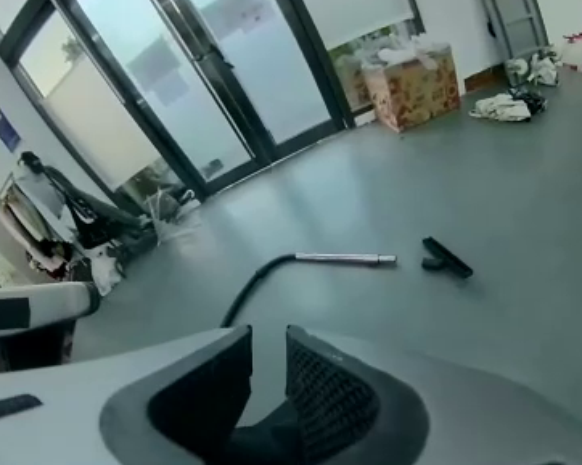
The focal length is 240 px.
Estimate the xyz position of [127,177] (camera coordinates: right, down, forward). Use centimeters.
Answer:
(-170.0, -55.0, 217.8)

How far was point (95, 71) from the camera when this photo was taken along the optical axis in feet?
4.818

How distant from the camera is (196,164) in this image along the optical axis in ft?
7.125

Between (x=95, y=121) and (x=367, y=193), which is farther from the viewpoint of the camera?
(x=95, y=121)

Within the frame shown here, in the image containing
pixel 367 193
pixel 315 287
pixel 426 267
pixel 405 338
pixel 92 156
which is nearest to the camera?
pixel 405 338

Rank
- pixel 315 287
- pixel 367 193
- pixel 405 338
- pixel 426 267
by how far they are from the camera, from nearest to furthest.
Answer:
pixel 405 338 → pixel 426 267 → pixel 315 287 → pixel 367 193

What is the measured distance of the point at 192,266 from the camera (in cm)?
162.5

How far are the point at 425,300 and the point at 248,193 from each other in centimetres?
160.2

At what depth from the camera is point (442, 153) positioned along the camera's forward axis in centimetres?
132.1

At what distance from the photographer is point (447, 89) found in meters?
1.502

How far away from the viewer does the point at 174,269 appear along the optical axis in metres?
1.703

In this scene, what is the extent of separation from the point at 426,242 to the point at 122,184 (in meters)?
2.732

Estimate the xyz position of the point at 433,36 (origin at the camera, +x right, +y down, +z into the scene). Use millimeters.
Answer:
(1223, -1595, 1511)

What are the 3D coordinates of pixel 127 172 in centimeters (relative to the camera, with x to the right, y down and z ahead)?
(-167.5, -59.1, 213.8)

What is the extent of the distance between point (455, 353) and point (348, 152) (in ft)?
5.043

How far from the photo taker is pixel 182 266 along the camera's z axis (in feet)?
5.539

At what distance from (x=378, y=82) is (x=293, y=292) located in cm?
157.1

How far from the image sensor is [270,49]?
1.616 m

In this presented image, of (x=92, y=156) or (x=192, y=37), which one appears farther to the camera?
(x=92, y=156)

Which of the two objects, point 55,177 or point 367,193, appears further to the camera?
point 55,177

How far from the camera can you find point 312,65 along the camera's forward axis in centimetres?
173.0

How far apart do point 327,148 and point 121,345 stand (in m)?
2.160

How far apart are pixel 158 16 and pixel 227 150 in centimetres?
128.2
